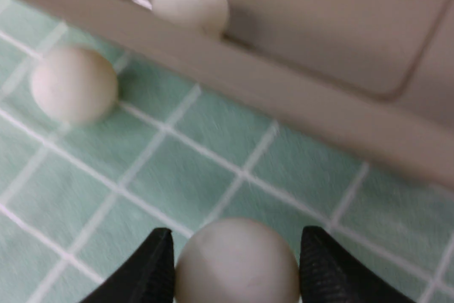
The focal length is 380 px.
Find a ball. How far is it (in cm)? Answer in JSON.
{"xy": [237, 267], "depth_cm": 10.6}
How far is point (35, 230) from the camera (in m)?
0.199
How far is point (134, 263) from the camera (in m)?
0.093
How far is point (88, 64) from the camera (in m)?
0.193
